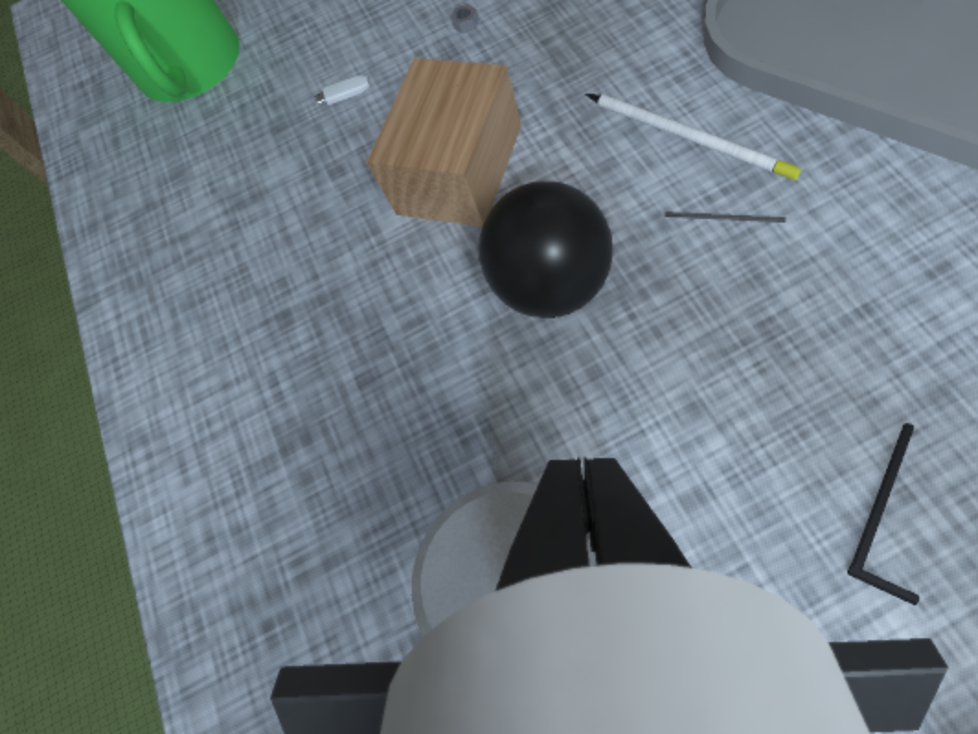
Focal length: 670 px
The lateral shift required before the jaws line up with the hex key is 5.4 inches right.
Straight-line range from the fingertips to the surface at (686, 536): 6.7 inches.
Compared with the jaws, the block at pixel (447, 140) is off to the left.
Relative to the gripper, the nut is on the left.
